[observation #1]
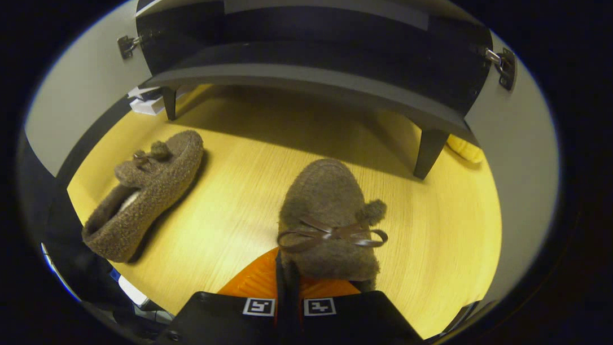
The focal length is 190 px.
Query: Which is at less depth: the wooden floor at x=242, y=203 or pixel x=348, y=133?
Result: the wooden floor at x=242, y=203
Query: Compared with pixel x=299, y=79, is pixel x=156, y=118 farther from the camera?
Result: yes
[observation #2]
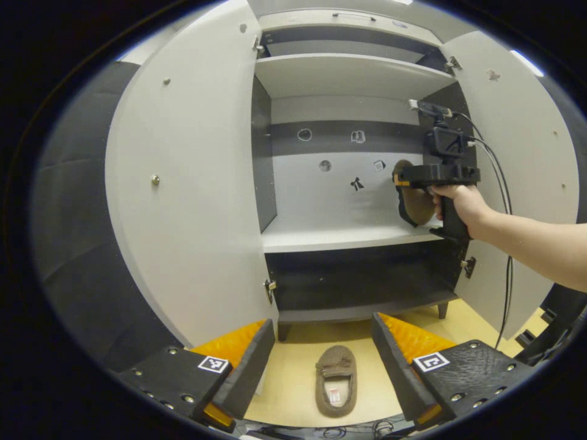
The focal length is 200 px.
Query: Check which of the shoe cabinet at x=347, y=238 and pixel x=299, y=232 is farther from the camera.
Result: pixel x=299, y=232
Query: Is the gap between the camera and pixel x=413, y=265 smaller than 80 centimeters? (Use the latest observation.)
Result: yes
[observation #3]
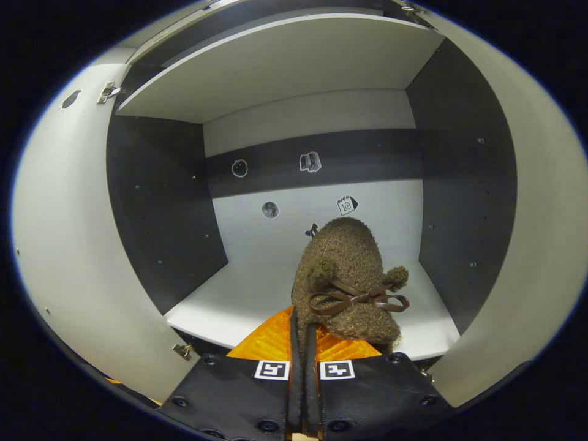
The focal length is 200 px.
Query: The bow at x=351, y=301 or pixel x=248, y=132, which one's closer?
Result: the bow at x=351, y=301
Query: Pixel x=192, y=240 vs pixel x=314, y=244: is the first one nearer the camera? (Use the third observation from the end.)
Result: no
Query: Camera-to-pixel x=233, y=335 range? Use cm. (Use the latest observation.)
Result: 24.7 centimeters
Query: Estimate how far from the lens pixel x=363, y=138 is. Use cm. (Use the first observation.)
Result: 27.5 centimeters
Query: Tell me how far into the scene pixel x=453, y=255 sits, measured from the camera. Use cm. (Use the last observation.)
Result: 21.5 centimeters
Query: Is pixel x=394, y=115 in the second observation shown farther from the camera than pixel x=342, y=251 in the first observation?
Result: yes
